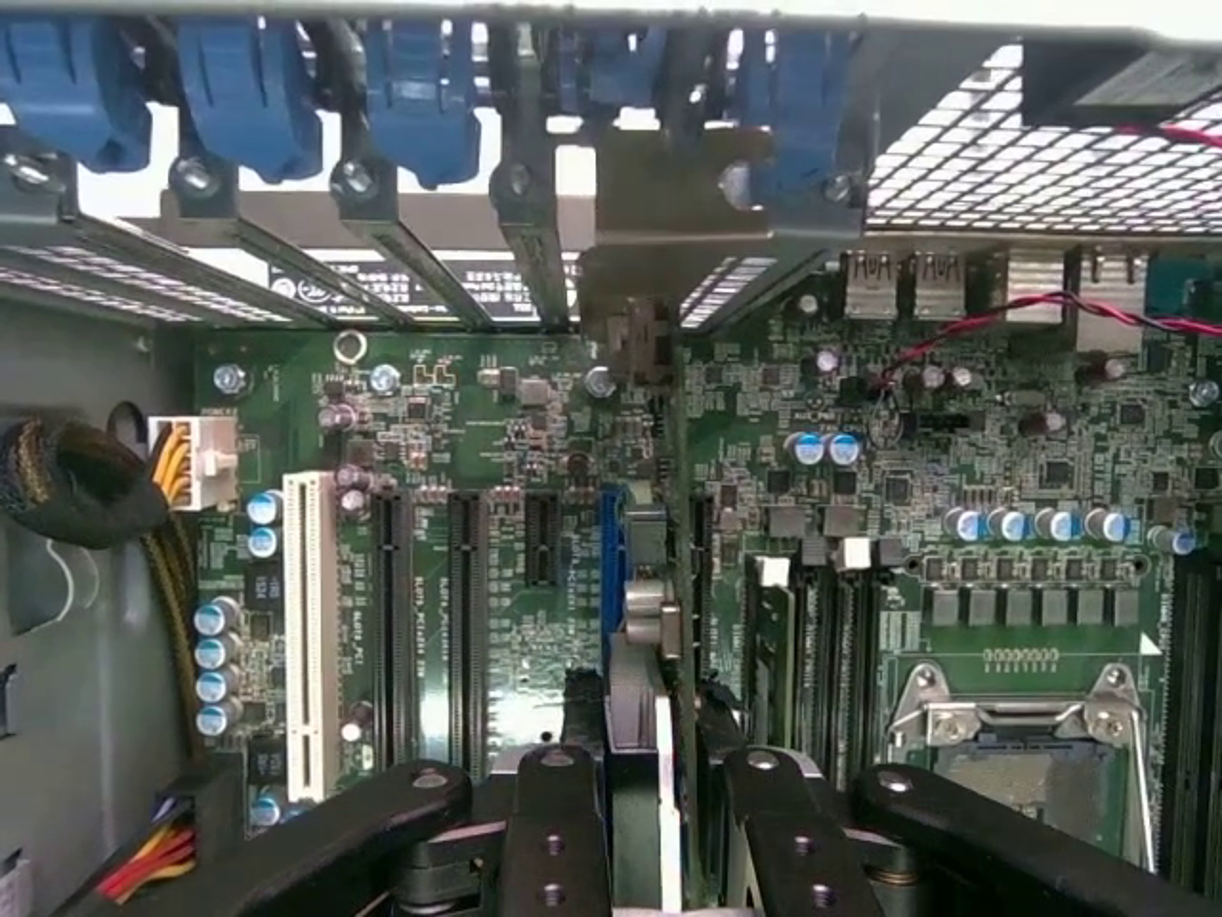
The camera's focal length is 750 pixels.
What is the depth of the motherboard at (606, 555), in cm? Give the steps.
True span ≈ 27.4 cm
Opposite edges: (203, 539), (1174, 578)
Span in pixels = √((1174 - 203)² + (578 - 539)²) = 972 px
Distance from the camera = focal length × true span / span in pixels = 750 × 27.4 / 972 = 21.1 cm
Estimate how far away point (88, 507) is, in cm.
14.8
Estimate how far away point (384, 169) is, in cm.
9.4
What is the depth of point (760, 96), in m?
0.082
